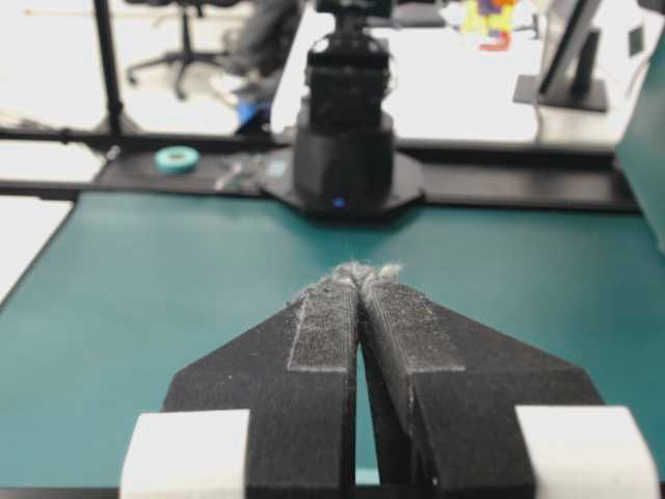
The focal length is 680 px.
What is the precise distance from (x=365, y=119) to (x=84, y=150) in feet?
1.331

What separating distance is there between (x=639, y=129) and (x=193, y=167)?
0.570m

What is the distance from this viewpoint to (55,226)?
2.389 ft

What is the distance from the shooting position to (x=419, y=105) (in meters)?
1.116

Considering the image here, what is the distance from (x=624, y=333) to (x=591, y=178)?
13.27 inches

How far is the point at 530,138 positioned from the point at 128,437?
76.5 centimetres

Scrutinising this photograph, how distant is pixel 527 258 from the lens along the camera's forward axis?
0.720 metres

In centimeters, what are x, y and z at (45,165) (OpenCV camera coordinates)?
(-35.7, -11.7, 85.1)

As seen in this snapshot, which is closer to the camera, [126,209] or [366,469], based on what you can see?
[366,469]

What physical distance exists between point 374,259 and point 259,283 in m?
0.127

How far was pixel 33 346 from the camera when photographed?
56.0cm

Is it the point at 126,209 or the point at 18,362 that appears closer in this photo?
the point at 18,362

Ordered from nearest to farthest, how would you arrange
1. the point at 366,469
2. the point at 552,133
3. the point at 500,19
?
the point at 366,469
the point at 552,133
the point at 500,19

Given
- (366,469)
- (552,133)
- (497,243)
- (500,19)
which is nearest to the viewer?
(366,469)

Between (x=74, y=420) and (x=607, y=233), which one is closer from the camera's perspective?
(x=74, y=420)

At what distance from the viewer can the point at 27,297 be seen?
61.7cm

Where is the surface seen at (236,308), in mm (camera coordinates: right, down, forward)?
(-84, 45, 620)

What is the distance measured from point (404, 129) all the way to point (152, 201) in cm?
41.6

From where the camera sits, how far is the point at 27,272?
651mm

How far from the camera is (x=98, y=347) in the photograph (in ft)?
1.851

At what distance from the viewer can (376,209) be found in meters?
0.758

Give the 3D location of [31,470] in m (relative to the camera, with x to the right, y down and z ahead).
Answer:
(-0.199, 0.142, 0.453)

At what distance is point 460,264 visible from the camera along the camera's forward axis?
2.306ft
